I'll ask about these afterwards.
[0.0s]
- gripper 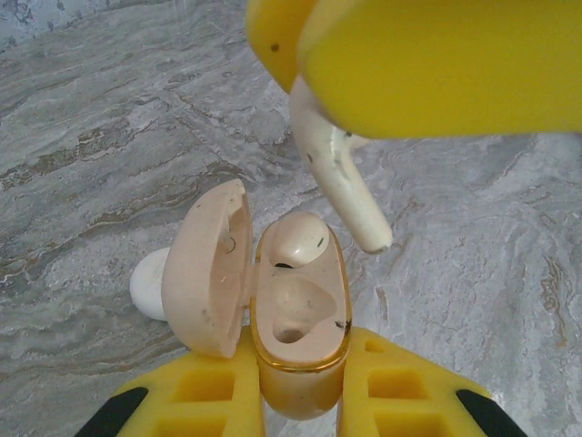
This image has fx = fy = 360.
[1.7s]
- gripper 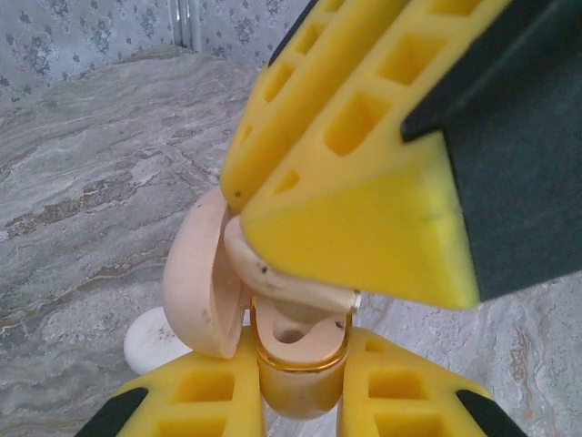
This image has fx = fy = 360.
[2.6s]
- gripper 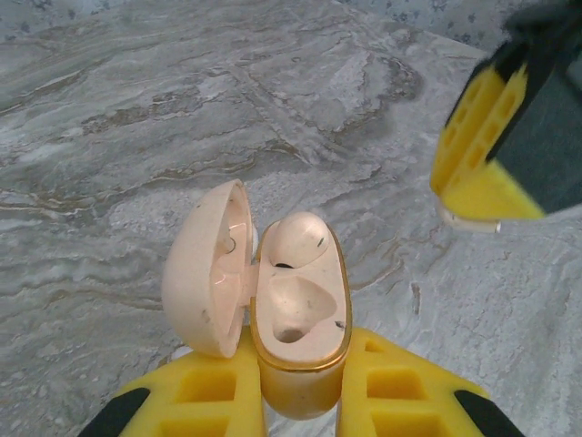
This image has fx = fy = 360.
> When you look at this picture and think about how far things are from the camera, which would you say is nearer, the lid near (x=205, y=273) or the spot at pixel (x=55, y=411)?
lid near (x=205, y=273)
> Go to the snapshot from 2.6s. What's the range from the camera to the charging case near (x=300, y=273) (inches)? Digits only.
3.3
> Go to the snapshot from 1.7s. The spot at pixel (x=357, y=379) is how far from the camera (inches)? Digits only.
2.7
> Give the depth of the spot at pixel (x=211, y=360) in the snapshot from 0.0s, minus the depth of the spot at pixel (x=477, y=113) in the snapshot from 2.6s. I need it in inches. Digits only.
-2.8
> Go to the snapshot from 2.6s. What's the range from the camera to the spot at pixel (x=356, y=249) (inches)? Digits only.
10.3
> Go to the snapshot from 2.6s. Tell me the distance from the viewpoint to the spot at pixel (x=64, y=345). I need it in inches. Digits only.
7.7
